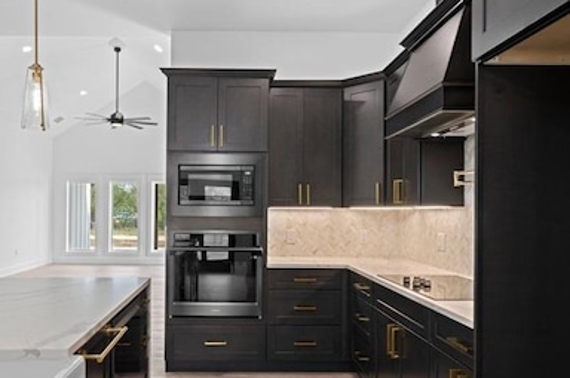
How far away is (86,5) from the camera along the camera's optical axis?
178 inches

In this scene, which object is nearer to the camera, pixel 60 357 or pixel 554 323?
pixel 60 357

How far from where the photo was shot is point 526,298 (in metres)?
1.80

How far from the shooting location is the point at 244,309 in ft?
14.3

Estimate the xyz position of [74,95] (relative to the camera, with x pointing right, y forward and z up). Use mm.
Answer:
(-4100, 10090, 1819)

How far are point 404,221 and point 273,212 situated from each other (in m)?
1.18

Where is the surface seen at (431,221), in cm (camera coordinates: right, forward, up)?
(112, 424, -26)

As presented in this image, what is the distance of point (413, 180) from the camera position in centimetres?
389

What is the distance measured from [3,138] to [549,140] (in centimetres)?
951

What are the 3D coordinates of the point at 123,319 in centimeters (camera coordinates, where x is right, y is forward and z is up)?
(-76, 243, -62)

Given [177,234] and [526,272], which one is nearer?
[526,272]

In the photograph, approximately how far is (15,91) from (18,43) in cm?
175

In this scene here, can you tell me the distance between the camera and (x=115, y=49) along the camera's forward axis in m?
8.43

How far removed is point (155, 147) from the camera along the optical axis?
1213 cm

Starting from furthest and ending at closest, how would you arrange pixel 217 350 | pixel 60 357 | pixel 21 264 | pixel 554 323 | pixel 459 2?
pixel 21 264 > pixel 217 350 > pixel 459 2 > pixel 554 323 > pixel 60 357

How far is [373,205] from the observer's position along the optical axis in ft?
14.4

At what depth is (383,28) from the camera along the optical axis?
5.14 meters

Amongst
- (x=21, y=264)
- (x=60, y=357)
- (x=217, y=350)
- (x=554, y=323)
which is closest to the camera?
(x=60, y=357)

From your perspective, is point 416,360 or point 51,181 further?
point 51,181

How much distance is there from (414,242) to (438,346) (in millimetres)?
2100

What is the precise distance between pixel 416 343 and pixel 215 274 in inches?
79.2

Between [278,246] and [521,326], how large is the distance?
11.0ft

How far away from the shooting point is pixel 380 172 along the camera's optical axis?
4347 millimetres
